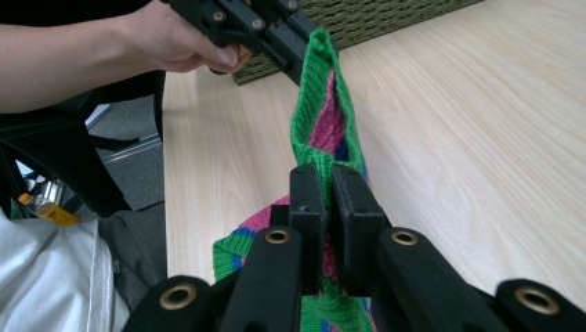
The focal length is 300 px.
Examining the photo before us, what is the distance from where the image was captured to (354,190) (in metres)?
0.085

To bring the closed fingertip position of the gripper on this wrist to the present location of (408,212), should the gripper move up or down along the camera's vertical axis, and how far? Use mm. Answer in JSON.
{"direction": "down", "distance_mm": 32}

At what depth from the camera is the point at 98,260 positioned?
0.353m

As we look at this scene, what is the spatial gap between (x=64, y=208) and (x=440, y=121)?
1.320m

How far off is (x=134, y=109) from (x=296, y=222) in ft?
5.669

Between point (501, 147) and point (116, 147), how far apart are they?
1453 mm

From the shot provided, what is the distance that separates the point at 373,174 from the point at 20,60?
35.5 cm

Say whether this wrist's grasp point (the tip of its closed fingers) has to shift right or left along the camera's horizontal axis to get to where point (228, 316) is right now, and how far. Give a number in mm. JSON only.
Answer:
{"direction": "left", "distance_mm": 19}

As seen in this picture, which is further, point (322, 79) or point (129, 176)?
point (129, 176)

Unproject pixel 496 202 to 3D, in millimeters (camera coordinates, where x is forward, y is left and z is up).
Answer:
(236, -161, -29)

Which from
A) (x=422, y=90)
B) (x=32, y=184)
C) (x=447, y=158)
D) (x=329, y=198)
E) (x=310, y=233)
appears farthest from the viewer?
(x=32, y=184)

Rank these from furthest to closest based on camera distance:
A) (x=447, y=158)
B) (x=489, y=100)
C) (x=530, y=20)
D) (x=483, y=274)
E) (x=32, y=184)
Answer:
(x=32, y=184) > (x=530, y=20) > (x=489, y=100) > (x=447, y=158) > (x=483, y=274)

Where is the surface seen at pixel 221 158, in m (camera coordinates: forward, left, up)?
(0.329, 0.077, 0.008)

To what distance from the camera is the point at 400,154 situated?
282 mm

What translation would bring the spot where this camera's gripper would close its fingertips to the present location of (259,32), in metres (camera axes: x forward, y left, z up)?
(0.061, 0.028, 0.084)

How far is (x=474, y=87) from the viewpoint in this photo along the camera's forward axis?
31.1 centimetres

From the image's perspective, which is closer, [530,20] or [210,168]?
[210,168]

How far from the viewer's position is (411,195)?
0.837ft

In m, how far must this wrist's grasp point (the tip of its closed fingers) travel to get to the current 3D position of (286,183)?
0.179

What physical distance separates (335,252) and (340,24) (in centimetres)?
35.0

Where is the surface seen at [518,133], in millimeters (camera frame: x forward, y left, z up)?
(268, -203, 29)

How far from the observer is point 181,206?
30.0cm

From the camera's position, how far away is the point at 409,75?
0.343 m

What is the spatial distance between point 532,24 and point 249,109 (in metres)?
0.349

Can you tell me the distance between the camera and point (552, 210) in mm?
223

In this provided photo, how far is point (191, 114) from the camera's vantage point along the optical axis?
387 mm
